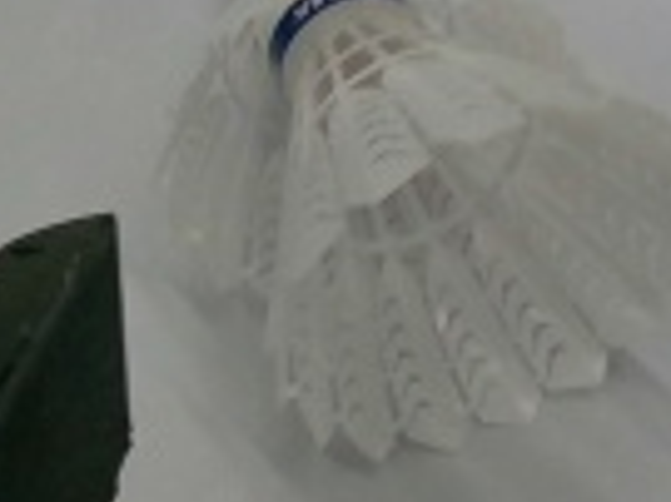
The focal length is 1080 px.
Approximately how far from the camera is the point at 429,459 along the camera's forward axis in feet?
0.53

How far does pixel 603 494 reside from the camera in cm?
15.9

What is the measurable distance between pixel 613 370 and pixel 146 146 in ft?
0.29

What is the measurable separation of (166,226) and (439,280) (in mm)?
48

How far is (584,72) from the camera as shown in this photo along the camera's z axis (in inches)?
7.99

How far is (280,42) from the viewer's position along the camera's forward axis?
0.17m

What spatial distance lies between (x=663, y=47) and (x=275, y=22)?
3.26 inches

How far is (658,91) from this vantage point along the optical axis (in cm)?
20.1

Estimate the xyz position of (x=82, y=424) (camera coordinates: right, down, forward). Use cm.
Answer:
(-2.0, 1.4, 8.8)

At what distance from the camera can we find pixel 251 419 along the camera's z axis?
0.17 m

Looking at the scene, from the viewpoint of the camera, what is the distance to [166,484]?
159 millimetres

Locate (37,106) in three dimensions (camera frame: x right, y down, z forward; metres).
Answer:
(-0.054, -0.026, 0.197)

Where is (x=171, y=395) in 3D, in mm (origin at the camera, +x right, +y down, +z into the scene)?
(-25, 22, 167)

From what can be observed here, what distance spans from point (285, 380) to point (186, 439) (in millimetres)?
17

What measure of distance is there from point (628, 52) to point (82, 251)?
0.470 feet

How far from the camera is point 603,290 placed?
0.17 m

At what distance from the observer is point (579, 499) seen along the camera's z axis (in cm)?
15.9
